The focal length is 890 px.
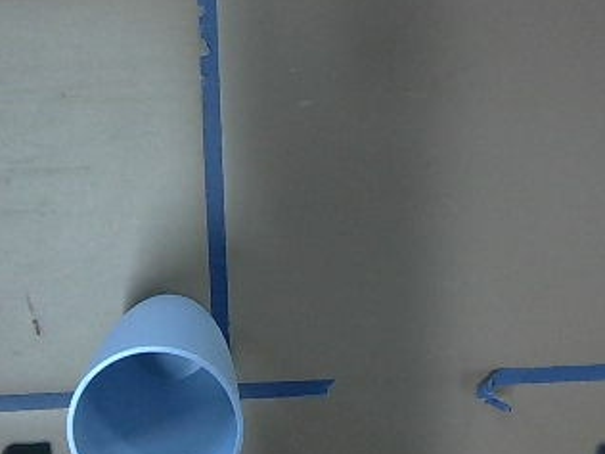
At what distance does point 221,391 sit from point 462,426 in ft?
0.49

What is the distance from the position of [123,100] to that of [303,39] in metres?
0.10

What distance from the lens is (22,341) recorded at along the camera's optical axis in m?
0.49

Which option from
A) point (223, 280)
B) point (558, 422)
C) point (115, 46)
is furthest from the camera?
point (558, 422)

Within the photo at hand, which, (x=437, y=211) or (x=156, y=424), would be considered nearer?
(x=156, y=424)

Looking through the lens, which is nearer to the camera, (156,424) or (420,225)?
(156,424)

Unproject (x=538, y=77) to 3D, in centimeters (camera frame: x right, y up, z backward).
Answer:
(12.7, 8.1, -48.1)

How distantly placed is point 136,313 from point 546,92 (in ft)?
0.81

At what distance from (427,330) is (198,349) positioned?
6.26 inches

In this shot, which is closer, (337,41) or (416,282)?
(337,41)

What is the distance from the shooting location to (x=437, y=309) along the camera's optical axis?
51.2 cm

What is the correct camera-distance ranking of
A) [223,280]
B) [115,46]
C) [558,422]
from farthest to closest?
[558,422] > [223,280] > [115,46]

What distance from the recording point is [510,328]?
0.52 metres

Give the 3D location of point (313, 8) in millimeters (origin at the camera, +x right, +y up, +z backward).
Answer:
(6, 115, -460)

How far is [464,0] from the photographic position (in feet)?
1.53

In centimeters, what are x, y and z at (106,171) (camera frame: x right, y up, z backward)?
(-10.6, 3.0, -47.3)

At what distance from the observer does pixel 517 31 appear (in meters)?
0.47

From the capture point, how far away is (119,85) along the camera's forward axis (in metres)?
0.46

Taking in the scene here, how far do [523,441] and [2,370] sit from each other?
0.30 m

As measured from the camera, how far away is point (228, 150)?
47.6 centimetres

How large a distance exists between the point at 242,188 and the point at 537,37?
177mm

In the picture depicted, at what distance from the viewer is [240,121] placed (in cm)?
47.2

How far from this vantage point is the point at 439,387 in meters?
0.53
